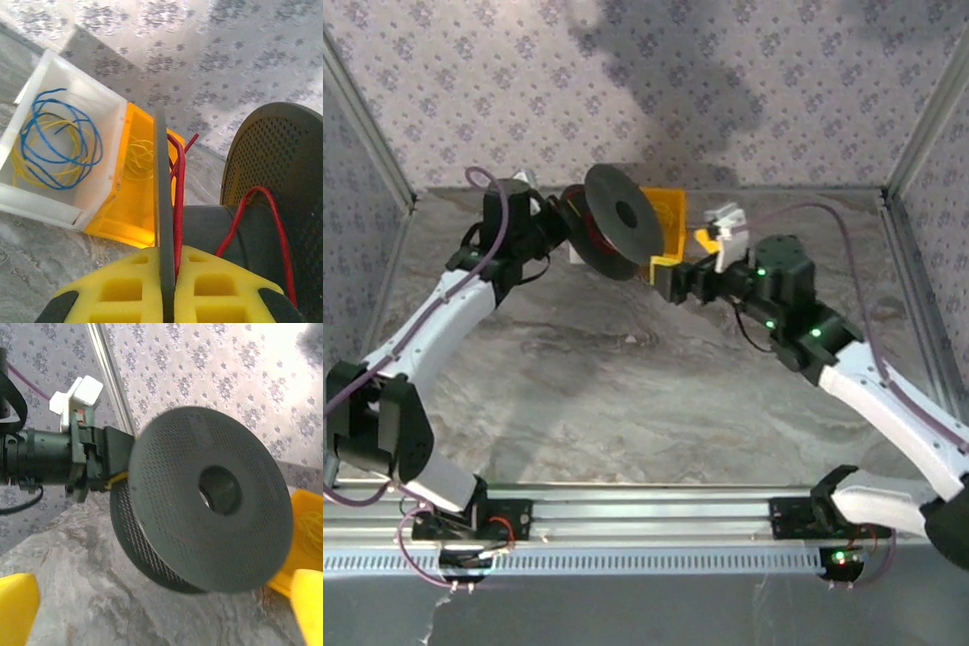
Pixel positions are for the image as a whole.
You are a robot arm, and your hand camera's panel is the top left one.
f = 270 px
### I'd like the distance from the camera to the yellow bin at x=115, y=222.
33.3 cm

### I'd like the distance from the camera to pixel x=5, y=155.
24.3 cm

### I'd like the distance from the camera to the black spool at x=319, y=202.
10.4 cm

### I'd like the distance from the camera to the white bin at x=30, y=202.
27.6 cm

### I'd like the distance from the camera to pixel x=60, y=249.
32.1 cm

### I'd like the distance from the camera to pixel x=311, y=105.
50.9 cm

